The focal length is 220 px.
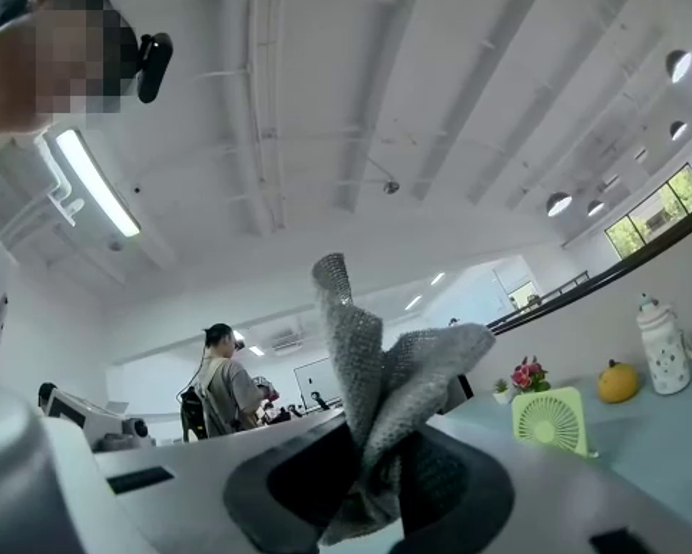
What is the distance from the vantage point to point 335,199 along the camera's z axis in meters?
3.342

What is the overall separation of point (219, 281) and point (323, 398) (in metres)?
2.890

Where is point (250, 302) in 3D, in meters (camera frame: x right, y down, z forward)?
(-1.239, 0.314, 2.694)

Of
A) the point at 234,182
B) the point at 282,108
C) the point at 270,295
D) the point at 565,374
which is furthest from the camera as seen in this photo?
the point at 270,295

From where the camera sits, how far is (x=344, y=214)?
3523 millimetres

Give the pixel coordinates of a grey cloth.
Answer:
(381, 364)

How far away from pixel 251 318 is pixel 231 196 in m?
1.501

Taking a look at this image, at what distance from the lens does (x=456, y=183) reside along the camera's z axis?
3747mm

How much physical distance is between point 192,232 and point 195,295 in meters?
0.833

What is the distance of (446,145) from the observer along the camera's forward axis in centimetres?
290.9

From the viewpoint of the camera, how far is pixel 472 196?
410.4cm

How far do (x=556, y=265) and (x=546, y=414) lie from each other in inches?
248.48

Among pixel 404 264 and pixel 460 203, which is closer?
pixel 404 264

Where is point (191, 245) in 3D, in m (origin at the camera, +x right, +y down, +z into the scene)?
(-2.193, -0.478, 2.794)

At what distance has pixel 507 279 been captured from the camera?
4580 mm

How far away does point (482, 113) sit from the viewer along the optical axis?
97.55 inches

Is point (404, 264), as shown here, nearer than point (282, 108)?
No

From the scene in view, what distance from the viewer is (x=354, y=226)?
3.441m
